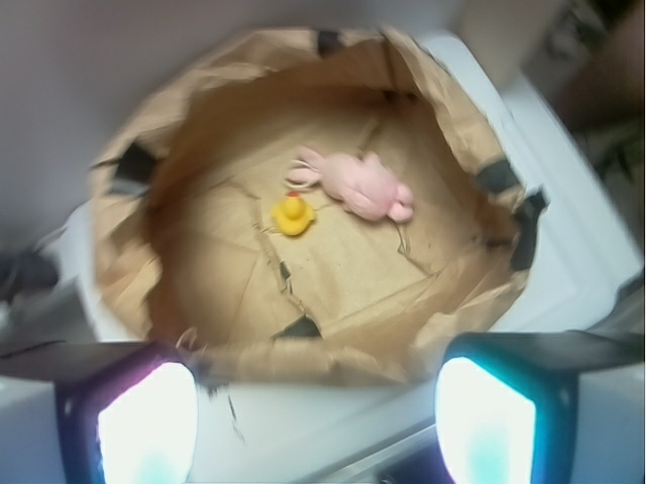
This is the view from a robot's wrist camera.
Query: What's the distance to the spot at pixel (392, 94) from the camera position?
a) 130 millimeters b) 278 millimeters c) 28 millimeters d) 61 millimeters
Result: b) 278 millimeters
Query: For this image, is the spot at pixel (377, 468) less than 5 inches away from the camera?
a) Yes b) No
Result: b) No
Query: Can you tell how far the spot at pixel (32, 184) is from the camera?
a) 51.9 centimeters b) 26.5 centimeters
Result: b) 26.5 centimeters
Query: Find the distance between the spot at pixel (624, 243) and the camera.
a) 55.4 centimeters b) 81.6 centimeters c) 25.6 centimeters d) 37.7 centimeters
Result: c) 25.6 centimeters
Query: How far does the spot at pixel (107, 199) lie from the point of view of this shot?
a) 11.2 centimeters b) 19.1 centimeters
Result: b) 19.1 centimeters
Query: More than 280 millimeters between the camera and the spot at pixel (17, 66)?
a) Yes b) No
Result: b) No
